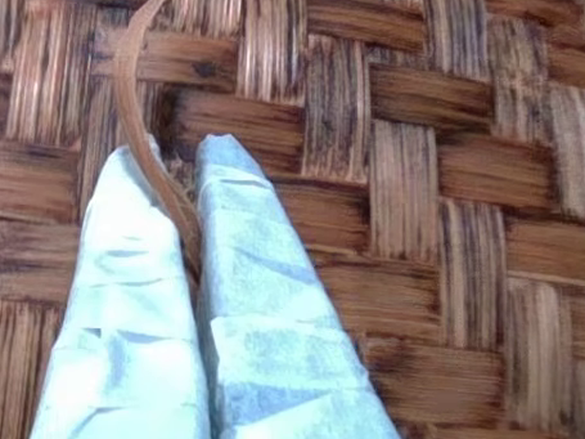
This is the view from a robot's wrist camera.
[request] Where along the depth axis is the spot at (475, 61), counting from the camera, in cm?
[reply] 16.7cm
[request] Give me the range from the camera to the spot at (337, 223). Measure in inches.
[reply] 5.9in
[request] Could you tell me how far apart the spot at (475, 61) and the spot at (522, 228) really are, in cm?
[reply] 3.3cm
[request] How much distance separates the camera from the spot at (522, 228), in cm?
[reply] 16.1cm
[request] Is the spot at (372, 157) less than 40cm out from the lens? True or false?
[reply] true
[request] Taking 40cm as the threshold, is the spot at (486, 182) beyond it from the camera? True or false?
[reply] false
